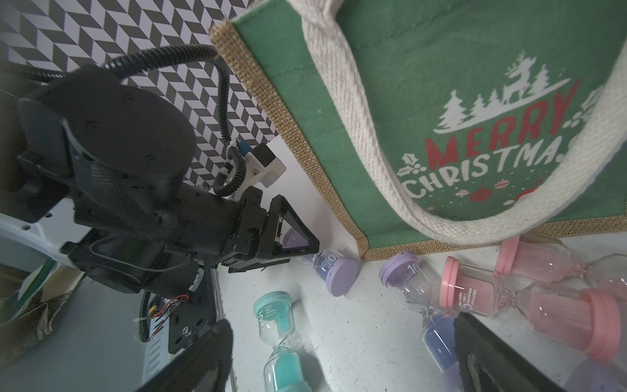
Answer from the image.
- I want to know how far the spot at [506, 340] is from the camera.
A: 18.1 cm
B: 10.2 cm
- A
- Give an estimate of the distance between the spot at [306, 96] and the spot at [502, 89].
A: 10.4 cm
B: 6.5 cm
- A
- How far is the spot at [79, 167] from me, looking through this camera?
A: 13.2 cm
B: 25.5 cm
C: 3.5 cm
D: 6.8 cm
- A
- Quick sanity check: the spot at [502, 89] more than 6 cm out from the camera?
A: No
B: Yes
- B
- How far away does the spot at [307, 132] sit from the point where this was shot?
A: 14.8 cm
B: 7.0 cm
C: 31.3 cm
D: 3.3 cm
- A
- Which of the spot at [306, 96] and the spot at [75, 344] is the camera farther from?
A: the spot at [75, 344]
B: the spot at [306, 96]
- A
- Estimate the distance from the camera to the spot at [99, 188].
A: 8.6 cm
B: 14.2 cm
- B
